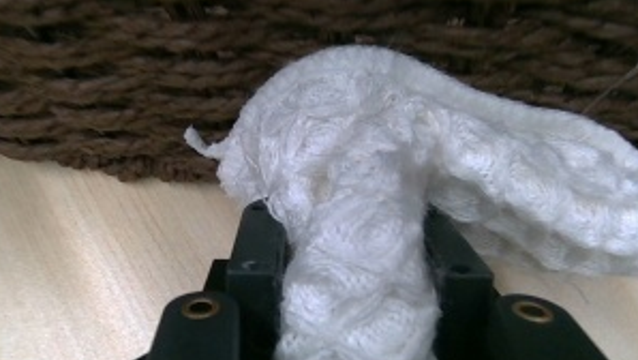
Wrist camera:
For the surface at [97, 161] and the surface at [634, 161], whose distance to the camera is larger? The surface at [97, 161].
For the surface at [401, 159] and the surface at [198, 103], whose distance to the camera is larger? The surface at [198, 103].
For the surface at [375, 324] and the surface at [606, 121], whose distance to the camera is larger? The surface at [606, 121].
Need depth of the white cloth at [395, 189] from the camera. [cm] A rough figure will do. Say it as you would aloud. Seven centimetres.
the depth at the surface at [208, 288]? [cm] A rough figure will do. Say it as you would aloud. Eight centimetres.
